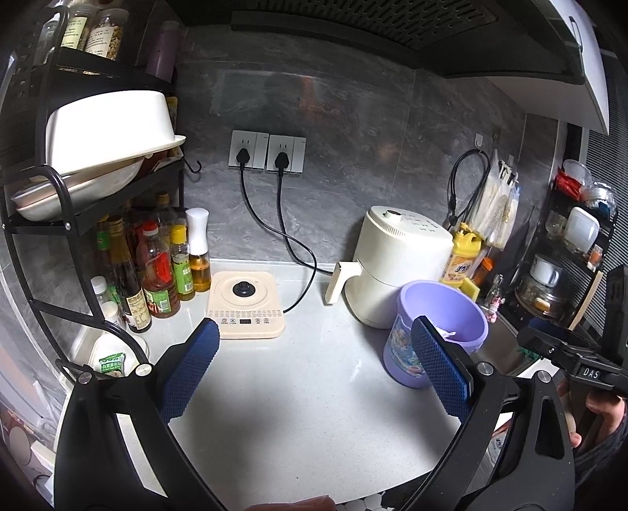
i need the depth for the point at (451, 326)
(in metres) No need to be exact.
0.47 metres
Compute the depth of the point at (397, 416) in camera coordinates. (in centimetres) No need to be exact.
35 centimetres
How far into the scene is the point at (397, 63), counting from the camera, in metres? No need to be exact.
0.46 metres
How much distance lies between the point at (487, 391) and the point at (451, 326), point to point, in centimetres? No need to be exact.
50 centimetres
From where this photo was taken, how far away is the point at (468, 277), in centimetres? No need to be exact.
81 centimetres
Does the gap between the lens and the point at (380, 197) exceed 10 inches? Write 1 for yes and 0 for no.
1
